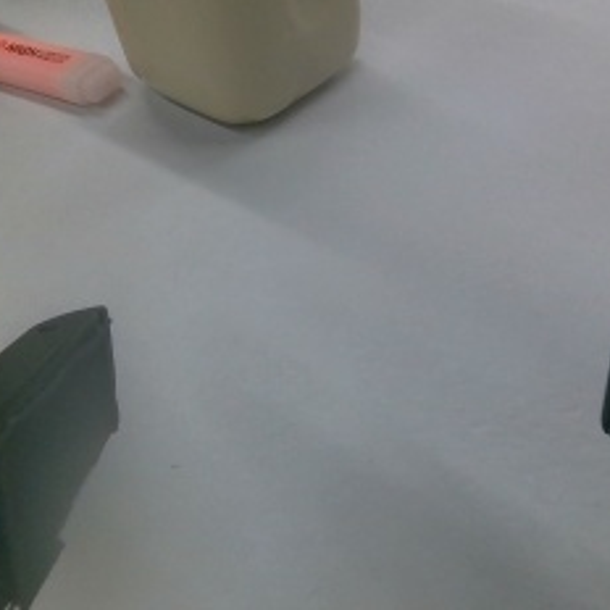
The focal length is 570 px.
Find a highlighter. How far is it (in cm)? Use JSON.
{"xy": [14, 61], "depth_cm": 24.7}
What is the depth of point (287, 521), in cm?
13.1
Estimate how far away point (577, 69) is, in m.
0.239
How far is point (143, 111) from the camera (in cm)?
24.0
